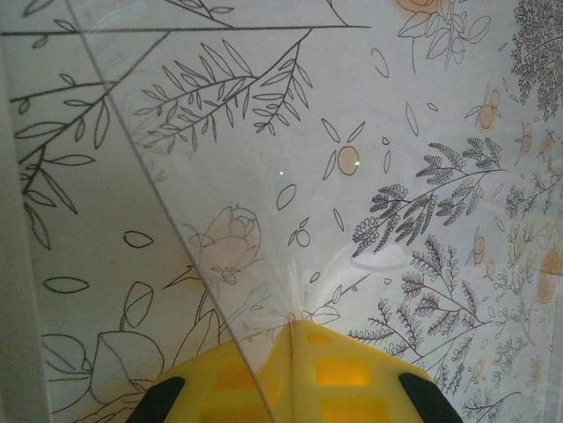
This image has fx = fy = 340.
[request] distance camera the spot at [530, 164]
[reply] 7 inches
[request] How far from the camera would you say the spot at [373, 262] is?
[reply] 5 inches
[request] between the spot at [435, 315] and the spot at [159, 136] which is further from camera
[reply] The spot at [435, 315]
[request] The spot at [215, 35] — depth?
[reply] 3 inches
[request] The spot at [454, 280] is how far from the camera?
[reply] 6 inches
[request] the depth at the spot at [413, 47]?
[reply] 5 inches
